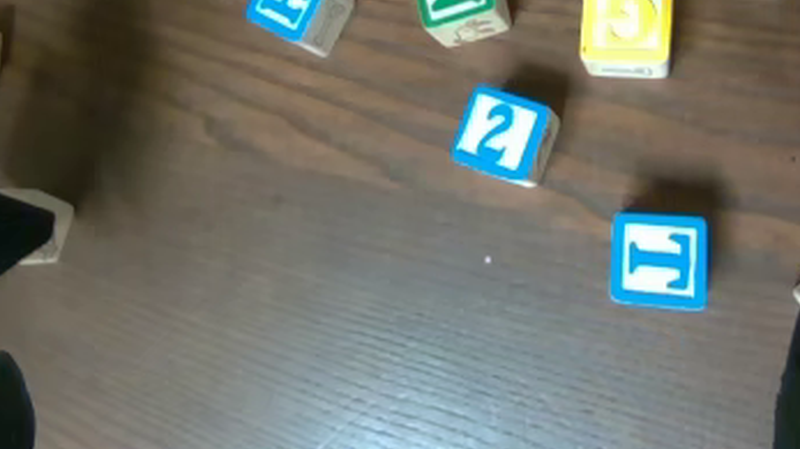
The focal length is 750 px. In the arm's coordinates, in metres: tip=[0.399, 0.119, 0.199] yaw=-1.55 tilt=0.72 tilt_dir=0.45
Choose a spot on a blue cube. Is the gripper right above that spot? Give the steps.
Blue cube: pixel (660, 263)
Where the gripper would land: (569, 319)
Gap right in the picture ≈ 0.034 m
Gap up in the picture ≈ 0.019 m
Picture right, in the arm's axes = (cos(yaw), sin(yaw)) = (cos(-1.55), sin(-1.55)) = (0.021, -1.000)
Picture up, in the arm's axes = (-sin(yaw), cos(yaw)) = (1.000, 0.021)
Move = gap right × picture right + gap up × picture up = 0.034 × (0.021, -1.000) + 0.019 × (1.000, 0.021) = (0.020, -0.034) m
New position = tip + move = (0.399, 0.119) + (0.020, -0.034) = (0.419, 0.085) m
Distance to move = √(0.020² + (-0.034)²) = 0.039 m
Lined up (within 0.02 m)? 0.039 ≥ 0.02, so no
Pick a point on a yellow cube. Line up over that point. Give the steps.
Yellow cube: pixel (625, 26)
Where the gripper would land: (569, 319)
Gap right in the picture ≈ 0.029 m
Gap up in the picture ≈ 0.101 m
Picture right, in the arm's axes = (cos(yaw), sin(yaw)) = (cos(-1.55), sin(-1.55)) = (0.021, -1.000)
Picture up, in the arm's axes = (-sin(yaw), cos(yaw)) = (1.000, 0.021)
Move = gap right × picture right + gap up × picture up = 0.029 × (0.021, -1.000) + 0.101 × (1.000, 0.021) = (0.102, -0.027) m
New position = tip + move = (0.399, 0.119) + (0.102, -0.027) = (0.501, 0.092) m
Distance to move = √(0.102² + (-0.027)²) = 0.106 m
Already lined up (within 0.02 m)? 0.106 ≥ 0.02, so no
